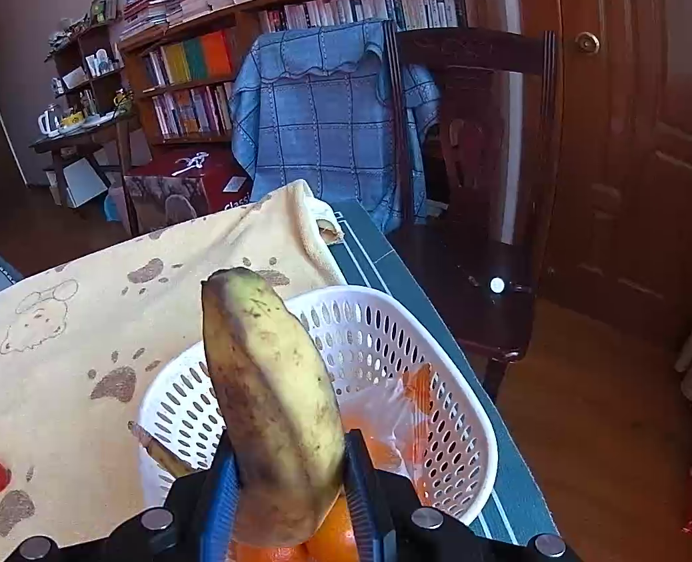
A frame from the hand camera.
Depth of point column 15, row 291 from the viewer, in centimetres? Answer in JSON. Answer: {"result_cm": 42.2}
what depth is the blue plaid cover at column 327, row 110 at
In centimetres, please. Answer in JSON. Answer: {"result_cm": 108.6}
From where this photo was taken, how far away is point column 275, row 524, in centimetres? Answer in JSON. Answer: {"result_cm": 9.5}
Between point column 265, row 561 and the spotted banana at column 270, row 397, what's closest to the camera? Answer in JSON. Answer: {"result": "spotted banana at column 270, row 397"}
